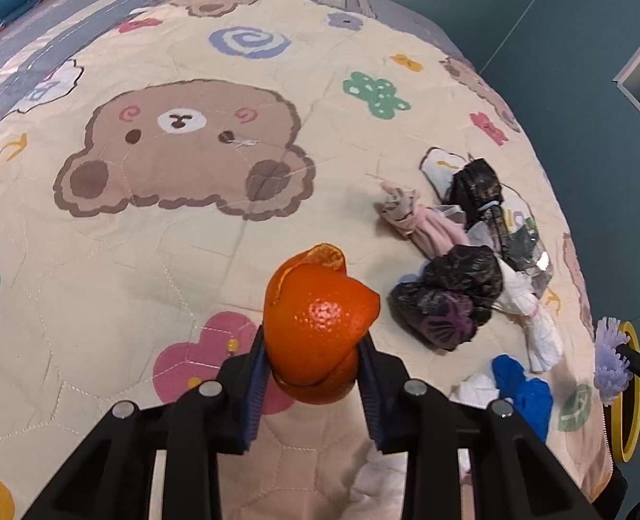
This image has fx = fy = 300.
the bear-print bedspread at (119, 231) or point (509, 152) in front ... The bear-print bedspread at (119, 231)
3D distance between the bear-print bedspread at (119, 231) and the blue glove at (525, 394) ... 34.1 cm
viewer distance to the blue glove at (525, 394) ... 18.2 cm
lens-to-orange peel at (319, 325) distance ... 9.6 cm
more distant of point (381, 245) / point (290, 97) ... Point (290, 97)
